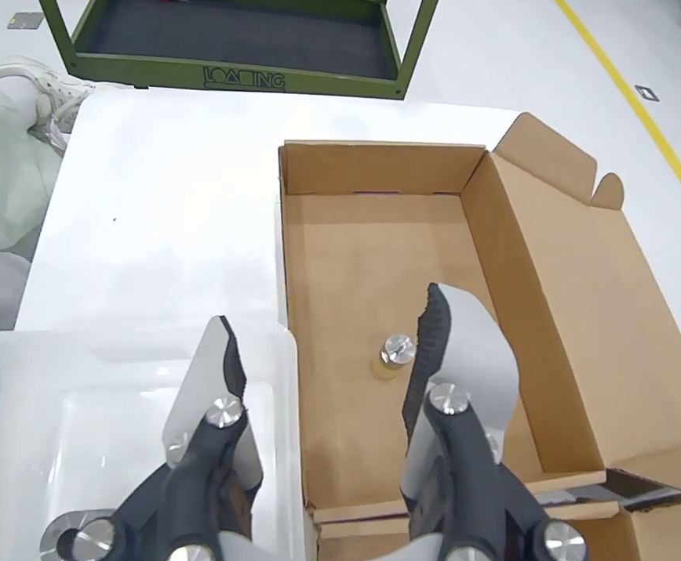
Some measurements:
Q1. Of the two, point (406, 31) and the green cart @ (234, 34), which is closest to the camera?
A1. green cart @ (234, 34)

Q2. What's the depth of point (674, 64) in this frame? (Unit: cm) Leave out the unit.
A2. 215.8

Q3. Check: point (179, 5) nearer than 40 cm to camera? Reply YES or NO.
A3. NO

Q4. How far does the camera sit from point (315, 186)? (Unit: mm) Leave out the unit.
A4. 414

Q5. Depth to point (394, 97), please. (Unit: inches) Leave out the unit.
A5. 31.9

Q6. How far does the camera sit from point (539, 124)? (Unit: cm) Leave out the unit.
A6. 40.5

